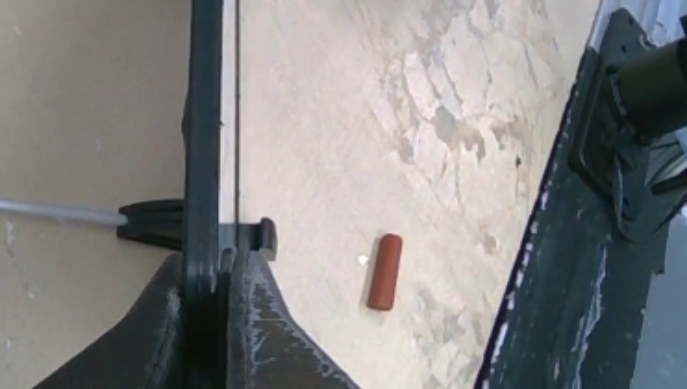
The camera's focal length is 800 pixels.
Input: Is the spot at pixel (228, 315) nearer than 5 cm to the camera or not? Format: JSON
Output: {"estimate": false}
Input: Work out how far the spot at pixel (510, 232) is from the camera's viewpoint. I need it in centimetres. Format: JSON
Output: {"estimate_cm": 50.9}
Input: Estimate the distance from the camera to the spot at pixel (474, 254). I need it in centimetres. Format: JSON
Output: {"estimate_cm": 48.1}
